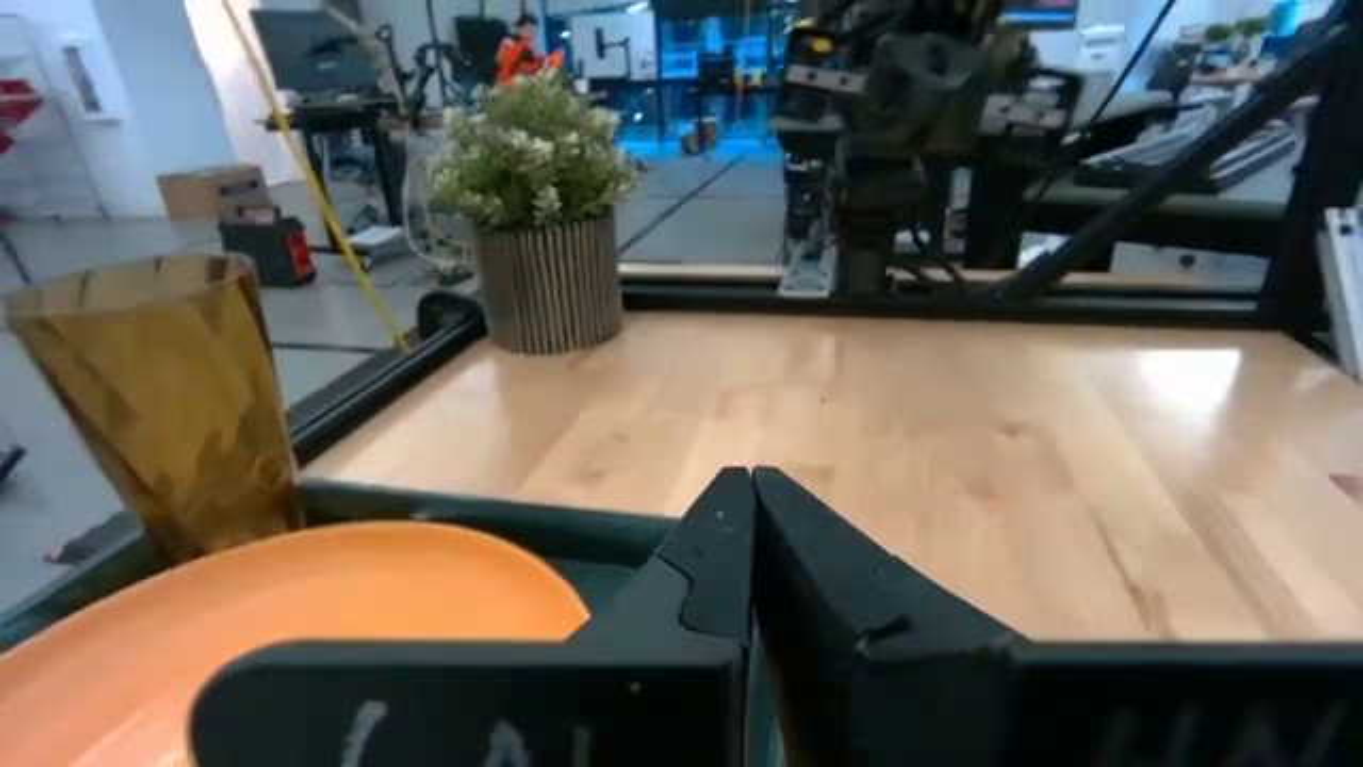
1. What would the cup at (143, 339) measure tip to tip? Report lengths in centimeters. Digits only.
14.4
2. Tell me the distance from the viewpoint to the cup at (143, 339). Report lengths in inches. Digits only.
10.9
